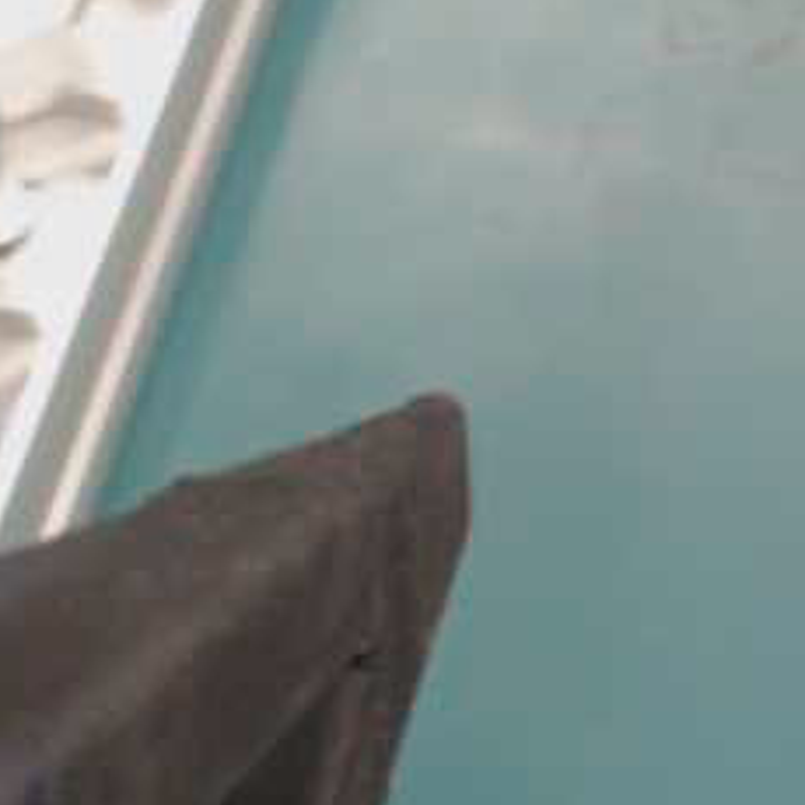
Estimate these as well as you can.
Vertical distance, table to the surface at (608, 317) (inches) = 0.0
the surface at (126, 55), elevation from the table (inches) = 1.2
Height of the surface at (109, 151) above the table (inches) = 1.3
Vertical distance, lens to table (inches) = 9.7
